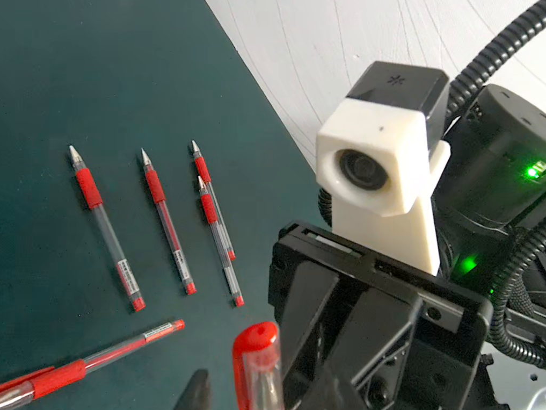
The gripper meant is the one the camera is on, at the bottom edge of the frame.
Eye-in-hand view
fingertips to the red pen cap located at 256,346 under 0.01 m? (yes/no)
No
